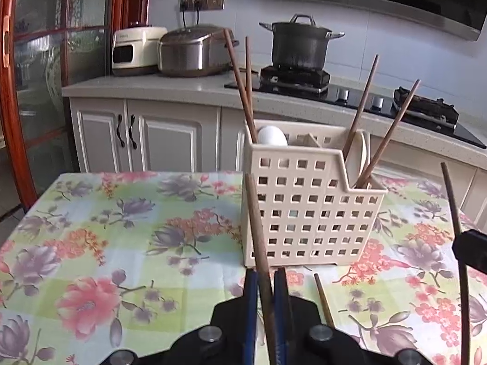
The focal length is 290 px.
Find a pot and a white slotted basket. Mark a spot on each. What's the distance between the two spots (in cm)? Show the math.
Pot: pixel (299, 44), depth ≈ 81.4 cm
White slotted basket: pixel (317, 219), depth ≈ 29.1 cm
Gap across the image ≈ 53.6 cm
Depth gap = 81.4 - 29.1 = 52.3 cm
Total distance = sqrt(gap across the image^2 + depth gap^2) = sqrt(53.6^2 + 52.3^2) = 74.9 cm
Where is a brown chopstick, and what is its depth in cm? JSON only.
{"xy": [356, 120], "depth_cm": 31.8}
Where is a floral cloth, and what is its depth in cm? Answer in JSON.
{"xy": [115, 261], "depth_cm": 30.2}
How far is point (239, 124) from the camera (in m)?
0.79
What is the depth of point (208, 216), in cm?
40.0
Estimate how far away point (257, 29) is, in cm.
113.7
